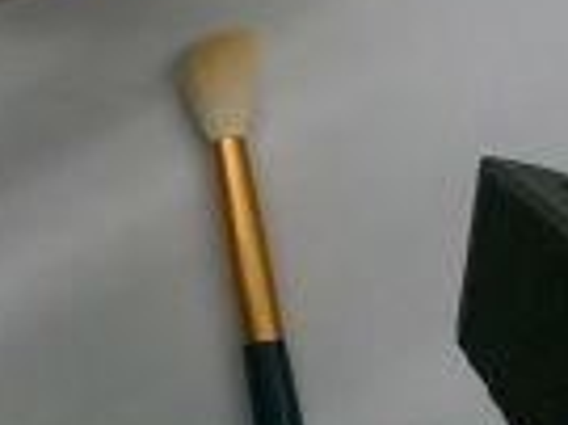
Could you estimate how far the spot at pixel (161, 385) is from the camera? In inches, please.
6.2 in.
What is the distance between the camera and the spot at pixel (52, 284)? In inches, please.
6.3 in.
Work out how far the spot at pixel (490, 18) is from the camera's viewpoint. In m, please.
Depth: 0.177 m.
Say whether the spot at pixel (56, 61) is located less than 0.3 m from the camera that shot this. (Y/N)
Y
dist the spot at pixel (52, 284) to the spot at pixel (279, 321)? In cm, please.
Approximately 4.0 cm.
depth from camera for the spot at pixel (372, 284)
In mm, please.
166 mm, roughly.
